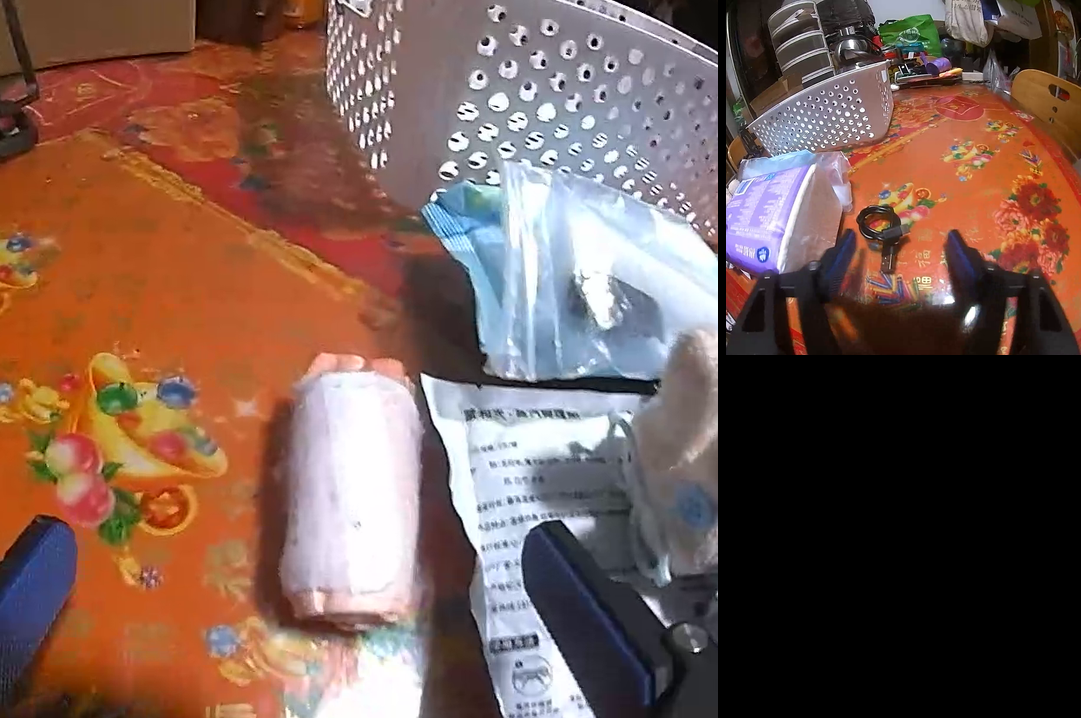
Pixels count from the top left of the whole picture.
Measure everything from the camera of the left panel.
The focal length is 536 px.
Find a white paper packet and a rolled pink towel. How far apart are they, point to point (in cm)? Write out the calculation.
White paper packet: at (530, 512), depth ≈ 13.3 cm
Rolled pink towel: at (347, 495), depth ≈ 12.2 cm
Offset in the image plane ≈ 5.3 cm
Depth offset = 13.3 - 12.2 = 1.1 cm
Total distance = sqrt(offset in the image plane^2 + depth offset^2) = sqrt(5.3^2 + 1.1^2) = 5.4 cm
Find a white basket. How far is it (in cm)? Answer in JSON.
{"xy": [557, 87], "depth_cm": 17.7}
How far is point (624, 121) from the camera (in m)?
0.189
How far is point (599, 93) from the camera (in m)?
0.178
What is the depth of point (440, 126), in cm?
19.7
